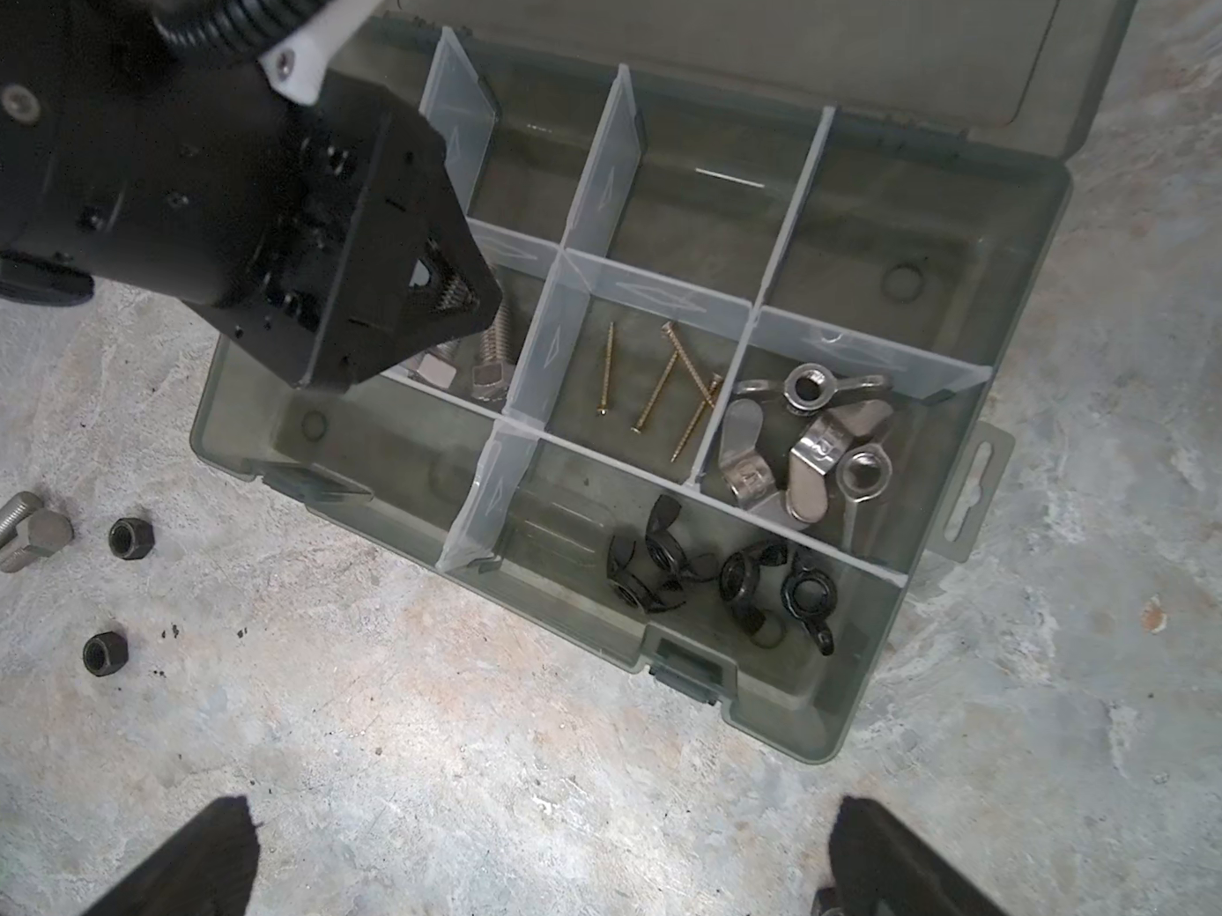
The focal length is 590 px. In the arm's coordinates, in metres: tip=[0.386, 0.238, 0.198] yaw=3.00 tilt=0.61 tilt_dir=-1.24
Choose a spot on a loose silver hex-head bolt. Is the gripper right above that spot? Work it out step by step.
Loose silver hex-head bolt: pixel (15, 544)
Where the gripper would land: (638, 662)
Error right in the image ≈ -0.382 m
Error up in the image ≈ 0.041 m
Image right, in the arm's axes = (cos(yaw), sin(yaw)) = (cos(3.00), sin(3.00)) = (-0.990, 0.141)
Image up, in the arm's axes = (-sin(yaw), cos(yaw)) = (-0.141, -0.990)
Move = error right * image right + error up * image up = -0.382 * (-0.990, 0.141) + 0.041 * (-0.141, -0.990) = (0.372, -0.094) m
Goal = tip + move = (0.386, 0.238) + (0.372, -0.094) = (0.758, 0.144) m
Distance to move = sqrt(0.372^2 + (-0.094)^2) = 0.384 m
Lined up (within 0.02 m)? 0.384 >= 0.02, so no
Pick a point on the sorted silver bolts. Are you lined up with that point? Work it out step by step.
Sorted silver bolts: pixel (490, 379)
Where the gripper would land: (638, 662)
Error right in the image ≈ -0.074 m
Error up in the image ≈ 0.114 m
Image right, in the arm's axes = (cos(yaw), sin(yaw)) = (cos(3.00), sin(3.00)) = (-0.990, 0.141)
Image up, in the arm's axes = (-sin(yaw), cos(yaw)) = (-0.141, -0.990)
Move = error right * image right + error up * image up = -0.074 * (-0.990, 0.141) + 0.114 * (-0.141, -0.990) = (0.057, -0.123) m
Goal = tip + move = (0.386, 0.238) + (0.057, -0.123) = (0.443, 0.115) m
Distance to move = sqrt(0.057^2 + (-0.123)^2) = 0.136 m
Lined up (within 0.02 m)? 0.136 >= 0.02, so no
